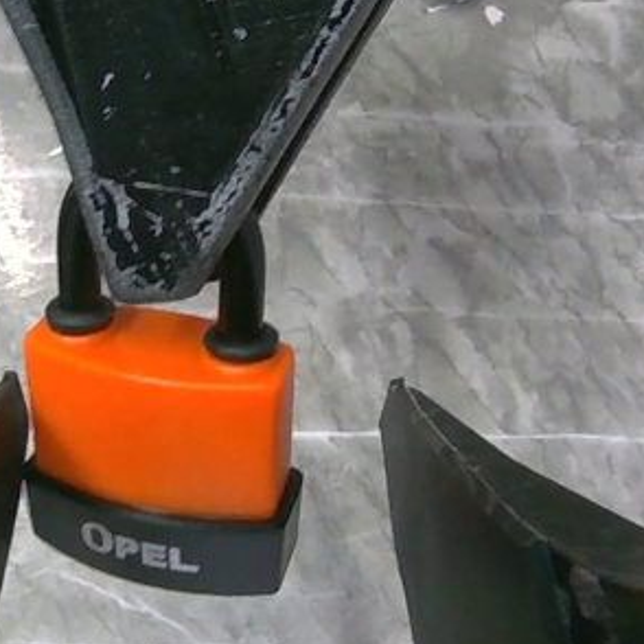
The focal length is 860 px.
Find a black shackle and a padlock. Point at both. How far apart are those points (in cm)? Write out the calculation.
Black shackle: pixel (242, 338), depth ≈ 12.4 cm
Padlock: pixel (163, 478), depth ≈ 13.1 cm
Offset across the image ≈ 2.5 cm
Depth offset = 13.1 − 12.4 = 0.7 cm
Distance = √(offset across the image² + depth offset²) = √(2.5² + 0.7²) = 2.6 cm
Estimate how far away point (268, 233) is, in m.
0.287
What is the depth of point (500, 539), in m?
0.083
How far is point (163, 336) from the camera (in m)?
0.130
